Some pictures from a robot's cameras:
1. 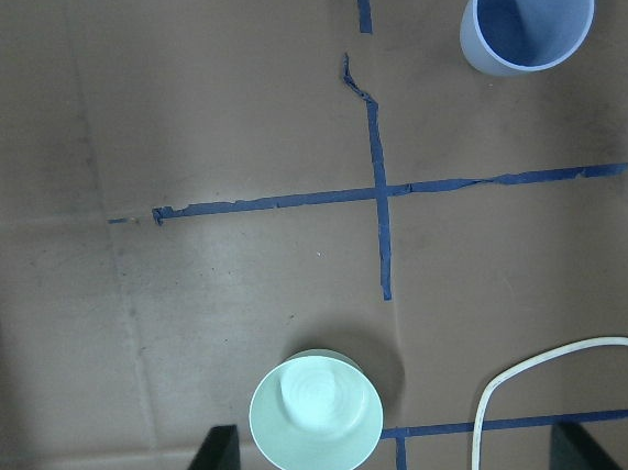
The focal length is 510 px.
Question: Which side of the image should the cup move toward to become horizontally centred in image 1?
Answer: left

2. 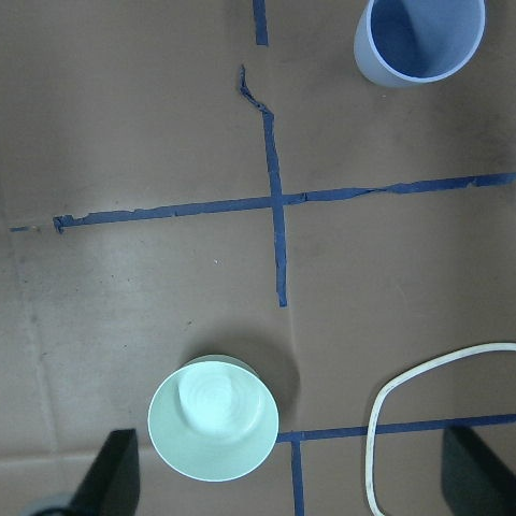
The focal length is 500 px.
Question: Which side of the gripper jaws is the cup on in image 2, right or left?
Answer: right

